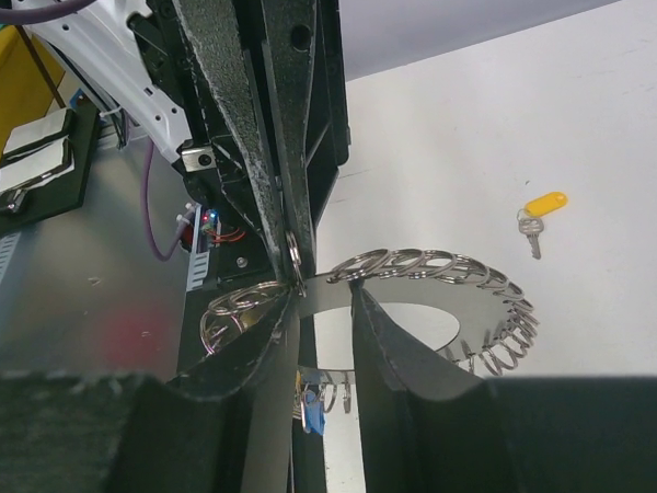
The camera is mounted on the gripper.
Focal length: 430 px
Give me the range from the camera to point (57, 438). 0.031 m
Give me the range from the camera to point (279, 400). 0.093 m
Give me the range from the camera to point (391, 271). 0.154 m
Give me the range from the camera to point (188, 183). 0.481 m
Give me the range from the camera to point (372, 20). 0.706 m
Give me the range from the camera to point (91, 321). 0.560 m
